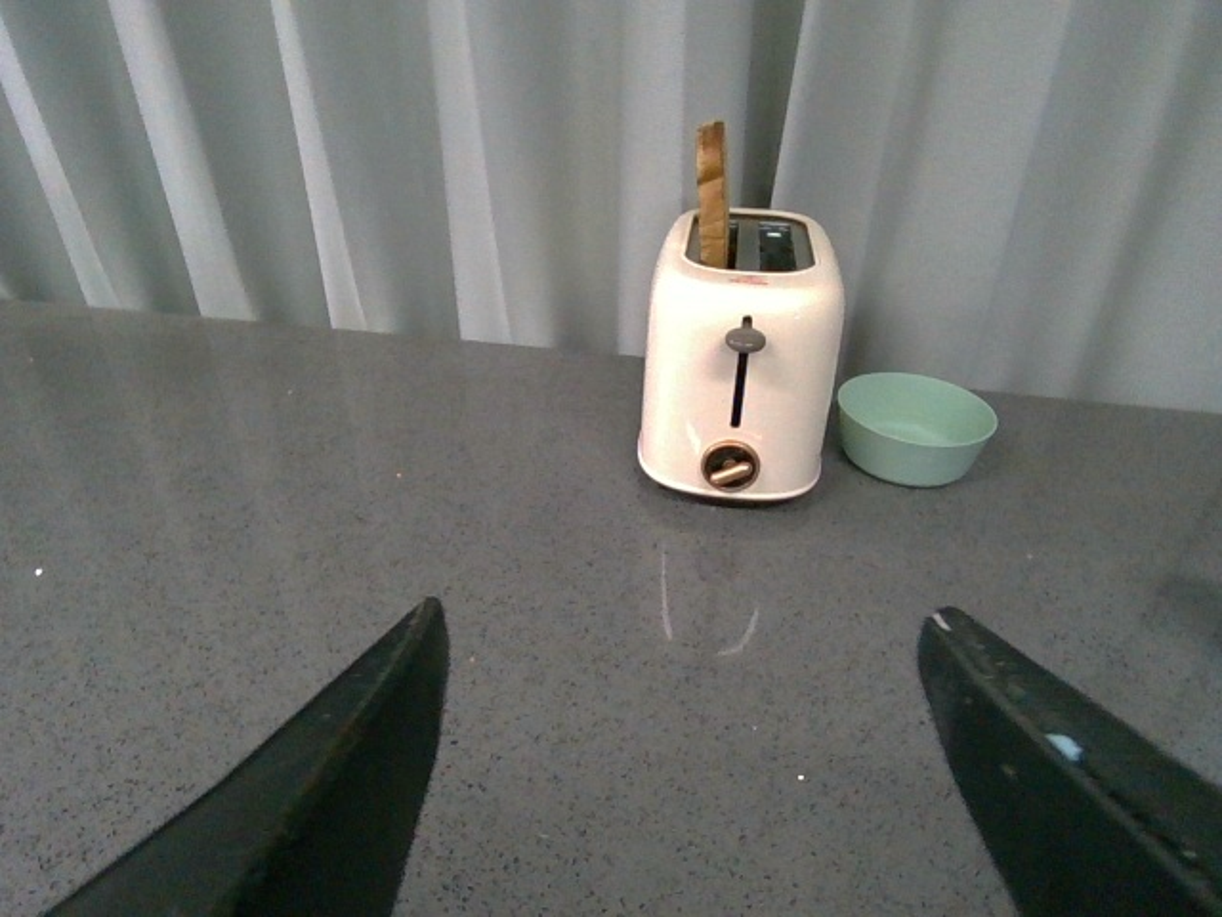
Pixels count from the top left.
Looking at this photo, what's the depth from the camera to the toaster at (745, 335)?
45.1 centimetres
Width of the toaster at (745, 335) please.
12.1 centimetres
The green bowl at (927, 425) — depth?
64.4 centimetres
